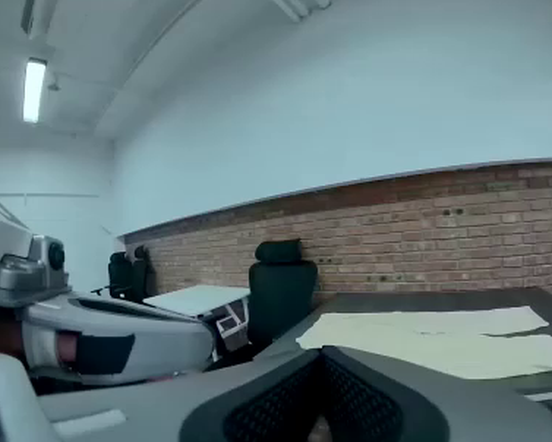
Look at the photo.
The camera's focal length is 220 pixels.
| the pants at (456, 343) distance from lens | 48.1 cm |
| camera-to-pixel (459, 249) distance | 90.0 cm |
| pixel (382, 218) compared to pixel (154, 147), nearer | pixel (382, 218) |
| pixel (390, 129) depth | 101.6 cm |
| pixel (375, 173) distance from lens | 106.6 cm |
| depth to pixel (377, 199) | 118.4 cm |
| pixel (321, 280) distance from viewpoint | 139.4 cm |
